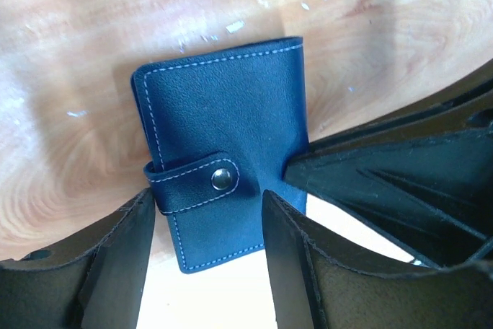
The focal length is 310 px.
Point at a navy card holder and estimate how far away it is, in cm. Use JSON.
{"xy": [221, 98], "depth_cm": 13.2}
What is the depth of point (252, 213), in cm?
15.7
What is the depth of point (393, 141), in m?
0.120
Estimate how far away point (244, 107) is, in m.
0.137
